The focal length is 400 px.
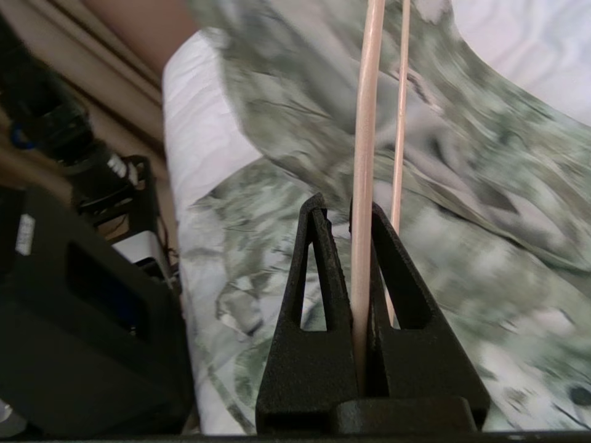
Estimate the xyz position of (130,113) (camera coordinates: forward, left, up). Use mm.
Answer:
(1600, 657, 432)

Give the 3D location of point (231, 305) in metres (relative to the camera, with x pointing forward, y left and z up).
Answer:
(0.431, 0.069, -0.091)

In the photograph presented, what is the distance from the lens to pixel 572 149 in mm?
304

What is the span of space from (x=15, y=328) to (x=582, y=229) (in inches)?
16.59

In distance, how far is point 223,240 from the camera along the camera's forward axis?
20.04 inches

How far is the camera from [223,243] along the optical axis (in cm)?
50.7

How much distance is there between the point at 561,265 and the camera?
272 mm

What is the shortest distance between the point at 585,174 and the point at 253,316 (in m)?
0.323

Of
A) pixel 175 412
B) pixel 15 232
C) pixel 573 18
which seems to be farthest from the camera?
pixel 175 412

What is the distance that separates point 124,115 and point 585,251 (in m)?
1.645

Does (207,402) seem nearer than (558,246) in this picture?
No

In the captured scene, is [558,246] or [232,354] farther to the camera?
[232,354]

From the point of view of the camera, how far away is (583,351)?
0.245 metres

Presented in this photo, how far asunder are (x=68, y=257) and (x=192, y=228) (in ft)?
0.639

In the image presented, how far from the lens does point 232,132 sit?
64.5 cm

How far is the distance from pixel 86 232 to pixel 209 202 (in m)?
0.179

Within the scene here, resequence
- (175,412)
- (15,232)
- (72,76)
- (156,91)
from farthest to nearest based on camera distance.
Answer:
(156,91) > (72,76) > (175,412) > (15,232)

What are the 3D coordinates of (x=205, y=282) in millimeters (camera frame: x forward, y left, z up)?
(511, 116, -79)

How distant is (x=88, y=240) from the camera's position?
416mm

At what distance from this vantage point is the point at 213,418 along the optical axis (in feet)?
1.365

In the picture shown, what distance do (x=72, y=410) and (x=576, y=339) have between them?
0.444m

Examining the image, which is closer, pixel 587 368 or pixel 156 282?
pixel 587 368

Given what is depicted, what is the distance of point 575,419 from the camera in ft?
0.751
